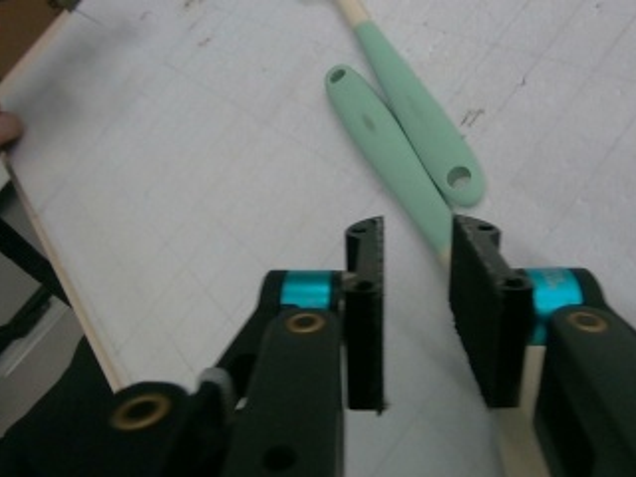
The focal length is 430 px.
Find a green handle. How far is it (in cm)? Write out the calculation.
Location: (372, 126)
Edge pixels: (378, 172), (412, 148)
Apparent size = √((412 − 378)² + (172 − 148)²) = 42 px
Physical size ≈ 1.5 cm
Distance = focal length × physical size ÷ apparent size = 430 × 1.5 ÷ 42 = 15.4 cm
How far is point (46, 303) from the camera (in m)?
1.337
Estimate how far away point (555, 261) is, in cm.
12.0
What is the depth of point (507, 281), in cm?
7.5
